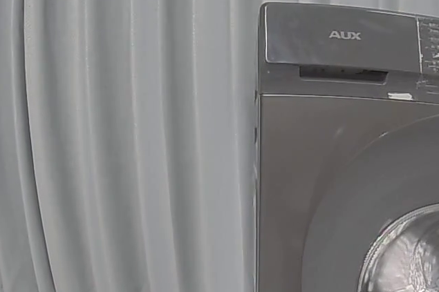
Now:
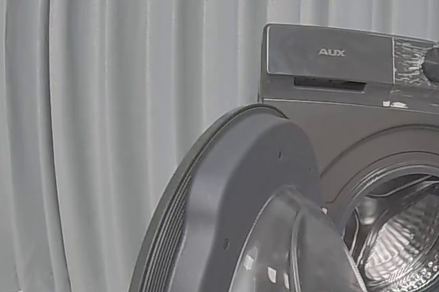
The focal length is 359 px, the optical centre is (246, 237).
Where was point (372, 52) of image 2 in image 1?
[393, 34]
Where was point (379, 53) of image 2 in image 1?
[401, 35]
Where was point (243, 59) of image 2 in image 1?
[237, 59]
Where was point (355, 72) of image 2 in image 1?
[373, 58]
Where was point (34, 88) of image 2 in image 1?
[10, 94]
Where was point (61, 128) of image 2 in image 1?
[41, 136]
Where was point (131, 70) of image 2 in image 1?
[114, 69]
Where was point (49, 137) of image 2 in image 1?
[28, 146]
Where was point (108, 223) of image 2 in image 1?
[96, 238]
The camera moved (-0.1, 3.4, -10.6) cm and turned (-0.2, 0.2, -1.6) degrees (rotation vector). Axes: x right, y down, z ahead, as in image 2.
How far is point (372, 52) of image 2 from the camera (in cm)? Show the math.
Same point in image 1: (393, 34)
Lens distortion: too large to triangulate
Estimated depth ≈ 53.4 cm
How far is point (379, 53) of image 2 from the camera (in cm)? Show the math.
Same point in image 1: (401, 35)
Lens distortion: too large to triangulate
Estimated depth ≈ 53.4 cm
